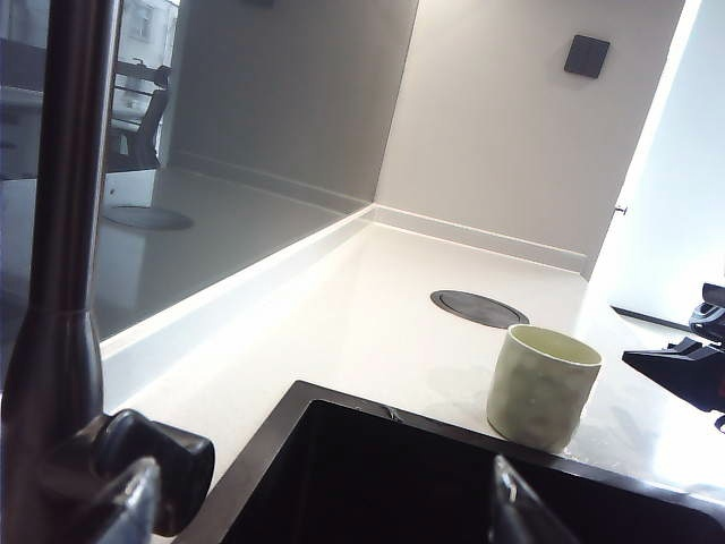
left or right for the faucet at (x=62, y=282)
I'd say left.
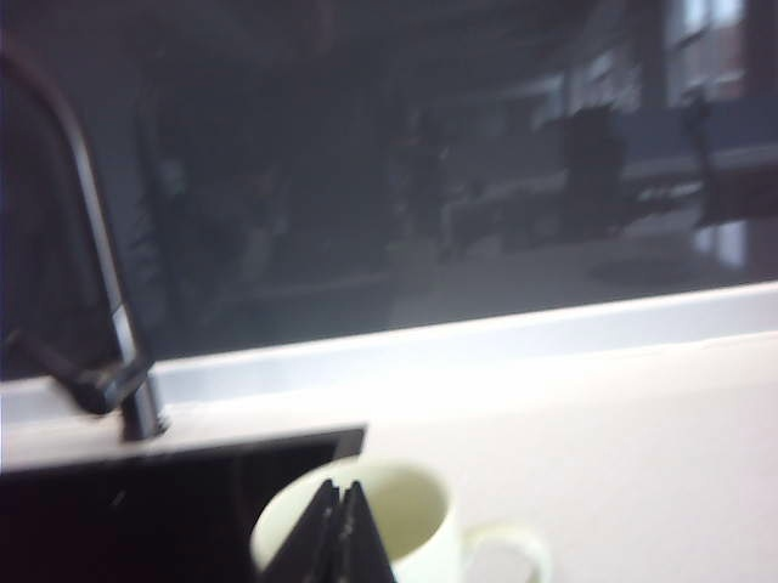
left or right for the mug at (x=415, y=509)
I'd say right.
